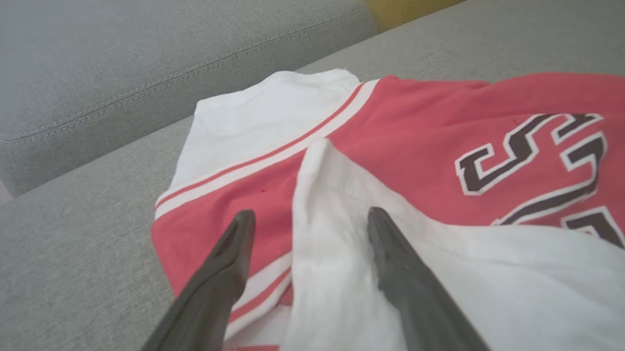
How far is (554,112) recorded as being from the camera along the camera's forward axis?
0.138 m

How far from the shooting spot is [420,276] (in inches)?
2.82

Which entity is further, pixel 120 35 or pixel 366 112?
pixel 120 35

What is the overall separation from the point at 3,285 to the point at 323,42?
0.406m

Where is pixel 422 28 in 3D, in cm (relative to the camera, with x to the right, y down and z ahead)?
(11.0, -14.6, 29.1)

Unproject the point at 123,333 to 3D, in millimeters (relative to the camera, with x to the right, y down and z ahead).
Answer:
(-78, 65, 111)

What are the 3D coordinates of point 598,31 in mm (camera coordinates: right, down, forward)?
(268, -136, 262)

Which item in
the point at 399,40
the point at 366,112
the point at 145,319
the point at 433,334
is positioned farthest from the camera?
the point at 399,40

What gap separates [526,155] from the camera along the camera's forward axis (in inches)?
4.89

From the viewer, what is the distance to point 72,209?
0.542 feet

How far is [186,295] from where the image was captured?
6.6 cm

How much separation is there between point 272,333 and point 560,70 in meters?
0.271

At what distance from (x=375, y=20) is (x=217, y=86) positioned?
296 millimetres

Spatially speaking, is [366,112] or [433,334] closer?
[433,334]

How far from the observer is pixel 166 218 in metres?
0.139

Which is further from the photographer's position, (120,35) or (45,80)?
(120,35)

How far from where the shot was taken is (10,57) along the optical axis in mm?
353

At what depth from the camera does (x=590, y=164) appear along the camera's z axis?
0.109 meters

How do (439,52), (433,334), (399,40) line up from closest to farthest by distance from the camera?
1. (433,334)
2. (439,52)
3. (399,40)

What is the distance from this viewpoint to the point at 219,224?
0.137 m

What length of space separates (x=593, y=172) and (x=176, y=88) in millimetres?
360

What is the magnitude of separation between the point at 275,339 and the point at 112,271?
3.48 inches

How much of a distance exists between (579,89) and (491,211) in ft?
0.265
